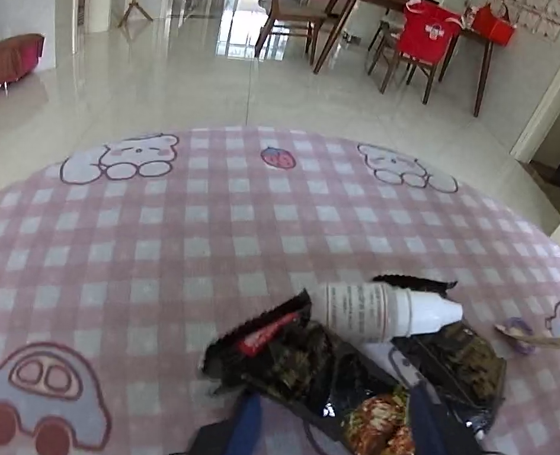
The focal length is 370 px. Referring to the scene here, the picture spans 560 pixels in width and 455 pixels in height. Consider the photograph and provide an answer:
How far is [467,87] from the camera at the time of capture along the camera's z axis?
2.792 m

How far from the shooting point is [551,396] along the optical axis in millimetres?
130

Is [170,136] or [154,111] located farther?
[154,111]

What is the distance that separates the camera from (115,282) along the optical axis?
0.148m

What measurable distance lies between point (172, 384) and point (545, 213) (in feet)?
7.555

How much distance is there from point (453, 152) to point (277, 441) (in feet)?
7.328

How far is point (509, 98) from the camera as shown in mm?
2279

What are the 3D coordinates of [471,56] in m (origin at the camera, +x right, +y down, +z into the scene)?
(1.598, -1.624, 2.698)

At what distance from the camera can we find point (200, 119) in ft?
5.741

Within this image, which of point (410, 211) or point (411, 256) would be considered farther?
point (410, 211)

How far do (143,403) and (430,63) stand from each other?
2.796 m

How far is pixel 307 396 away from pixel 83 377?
84mm

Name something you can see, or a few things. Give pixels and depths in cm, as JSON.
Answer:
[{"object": "white bottle", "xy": [390, 311], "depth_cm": 12.8}, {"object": "yellow scrap", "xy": [544, 340], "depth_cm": 15.6}, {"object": "black snack wrapper", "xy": [295, 368], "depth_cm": 11.5}, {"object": "pink checked cloth", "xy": [93, 261], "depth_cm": 15.5}, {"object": "small colourful wrapper", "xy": [381, 433], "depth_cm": 10.5}]

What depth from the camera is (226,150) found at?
236 mm

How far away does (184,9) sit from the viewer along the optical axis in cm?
366.6

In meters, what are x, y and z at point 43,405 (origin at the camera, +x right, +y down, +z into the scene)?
(-0.091, 0.058, 0.102)

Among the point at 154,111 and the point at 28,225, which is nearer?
the point at 28,225

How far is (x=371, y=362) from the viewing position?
0.399 feet
